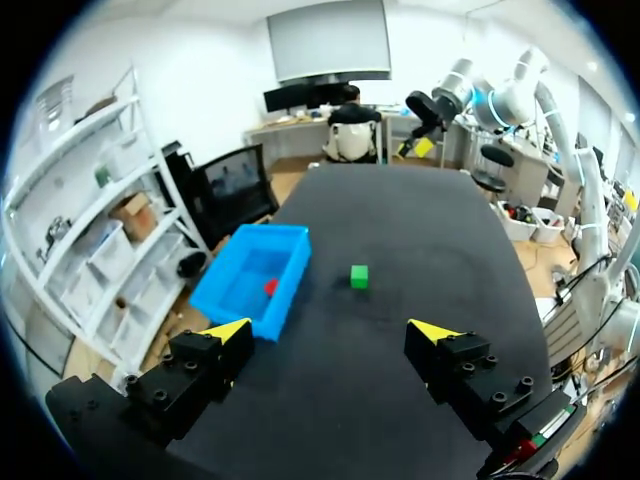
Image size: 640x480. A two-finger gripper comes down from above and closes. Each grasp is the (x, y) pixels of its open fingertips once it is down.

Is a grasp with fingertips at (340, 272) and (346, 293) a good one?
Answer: No

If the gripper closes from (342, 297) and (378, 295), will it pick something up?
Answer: No

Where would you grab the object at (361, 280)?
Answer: [[346, 279], [372, 280]]

